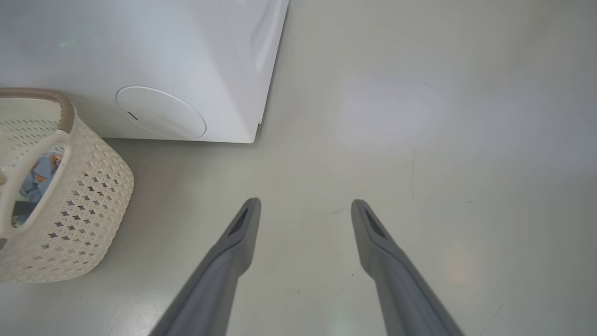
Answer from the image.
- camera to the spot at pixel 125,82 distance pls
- 24.3 centimetres
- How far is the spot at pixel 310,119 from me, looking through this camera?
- 37.9 centimetres
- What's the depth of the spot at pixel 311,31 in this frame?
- 48.6 centimetres
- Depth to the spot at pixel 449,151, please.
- 33.2 centimetres
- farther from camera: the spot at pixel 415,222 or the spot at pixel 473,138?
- the spot at pixel 473,138
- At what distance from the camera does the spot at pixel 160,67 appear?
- 21.9 centimetres
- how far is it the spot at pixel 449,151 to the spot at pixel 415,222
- 12.3 centimetres
